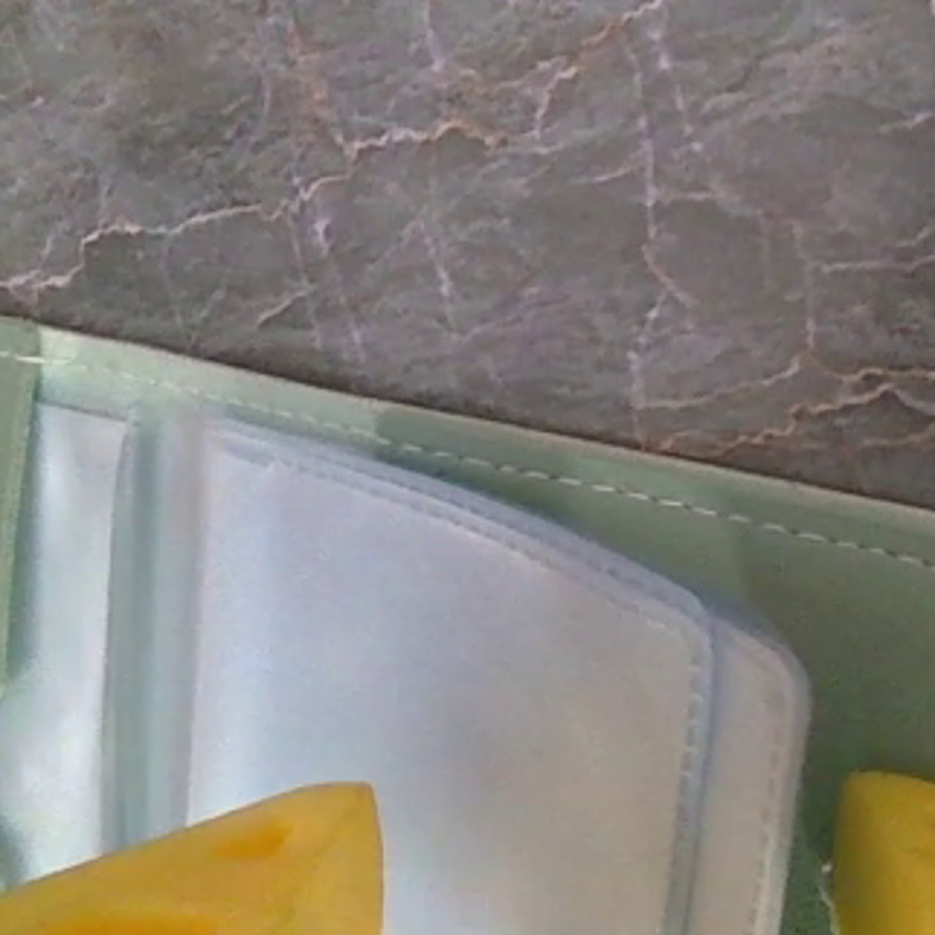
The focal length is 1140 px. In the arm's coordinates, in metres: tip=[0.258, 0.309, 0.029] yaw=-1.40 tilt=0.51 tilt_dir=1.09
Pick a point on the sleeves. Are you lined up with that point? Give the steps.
Sleeves: at (442, 704)
Spot straight below the gripper: (655, 764)
Offset right in the picture ≈ -0.022 m
Offset up in the picture ≈ 0.002 m
Picture right, in the arm's axes = (cos(yaw), sin(yaw)) = (cos(-1.40), sin(-1.40)) = (0.170, -0.985)
Picture up, in the arm's axes = (-sin(yaw), cos(yaw)) = (0.985, 0.170)
Move = offset right × picture right + offset up × picture up = -0.022 × (0.170, -0.985) + 0.002 × (0.985, 0.170) = (-0.002, 0.022) m
Goal = tip + move = (0.258, 0.309) + (-0.002, 0.022) = (0.256, 0.331) m
Length of the move = √((-0.002)² + 0.022²) = 0.022 m
Lined up (within 0.02 m)? 0.022 ≥ 0.02, so no
